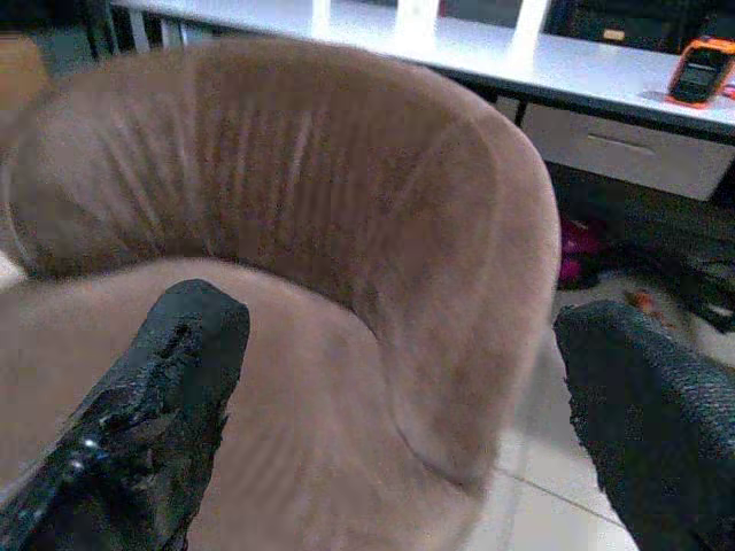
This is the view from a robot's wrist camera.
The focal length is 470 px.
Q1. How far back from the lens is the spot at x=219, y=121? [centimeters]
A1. About 75.7 centimeters.

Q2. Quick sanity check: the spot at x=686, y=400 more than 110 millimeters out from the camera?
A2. No.

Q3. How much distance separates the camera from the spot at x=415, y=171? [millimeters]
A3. About 633 millimeters.

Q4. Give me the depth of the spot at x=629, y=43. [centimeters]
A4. About 119.7 centimeters.

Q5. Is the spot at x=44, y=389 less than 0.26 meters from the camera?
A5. No.

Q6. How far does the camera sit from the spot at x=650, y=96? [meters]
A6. About 0.722 meters.

